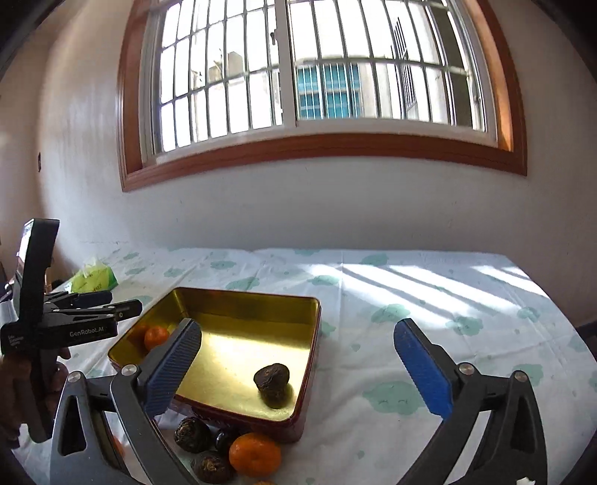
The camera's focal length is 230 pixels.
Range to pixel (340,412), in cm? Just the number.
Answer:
18.2
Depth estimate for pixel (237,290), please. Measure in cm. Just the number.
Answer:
41.3
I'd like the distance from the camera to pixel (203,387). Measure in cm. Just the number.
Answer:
21.5
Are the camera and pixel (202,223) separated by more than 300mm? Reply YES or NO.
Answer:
YES
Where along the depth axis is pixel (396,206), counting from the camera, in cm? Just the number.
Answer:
57.4
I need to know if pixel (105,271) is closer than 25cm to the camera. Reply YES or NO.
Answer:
NO
